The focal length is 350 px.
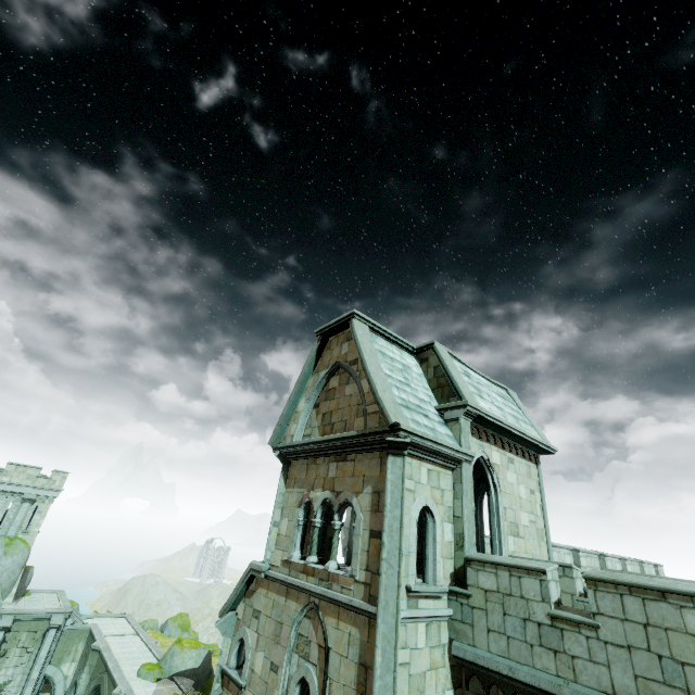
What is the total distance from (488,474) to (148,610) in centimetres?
9314

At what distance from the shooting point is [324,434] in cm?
1234

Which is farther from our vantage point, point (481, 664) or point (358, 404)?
point (358, 404)

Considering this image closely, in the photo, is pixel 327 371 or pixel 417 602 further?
pixel 327 371

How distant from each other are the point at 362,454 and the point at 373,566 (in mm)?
2907

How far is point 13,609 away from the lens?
29062 millimetres

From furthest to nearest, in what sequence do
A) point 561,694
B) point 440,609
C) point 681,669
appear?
point 440,609
point 561,694
point 681,669

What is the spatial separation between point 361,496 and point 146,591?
95.1 metres

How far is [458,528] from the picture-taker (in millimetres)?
10109

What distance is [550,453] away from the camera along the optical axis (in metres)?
15.0

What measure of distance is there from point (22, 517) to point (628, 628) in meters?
43.3

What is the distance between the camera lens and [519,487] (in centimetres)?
1352

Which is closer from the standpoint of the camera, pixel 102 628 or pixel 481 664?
pixel 481 664

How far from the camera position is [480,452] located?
12289 mm

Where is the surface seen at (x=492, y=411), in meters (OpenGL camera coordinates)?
(5.35, -2.34, -12.81)

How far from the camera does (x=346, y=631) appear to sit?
853 cm

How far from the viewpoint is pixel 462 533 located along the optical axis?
9977 mm

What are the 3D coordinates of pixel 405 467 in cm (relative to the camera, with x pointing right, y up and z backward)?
(155, -321, -930)

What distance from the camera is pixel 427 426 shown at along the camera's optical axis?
34.8 feet

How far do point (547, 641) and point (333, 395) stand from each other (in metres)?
8.50

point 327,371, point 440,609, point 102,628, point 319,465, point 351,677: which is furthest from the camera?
point 102,628

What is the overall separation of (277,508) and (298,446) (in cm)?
237

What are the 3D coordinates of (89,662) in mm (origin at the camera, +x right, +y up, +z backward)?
(-20352, -24894, -27422)
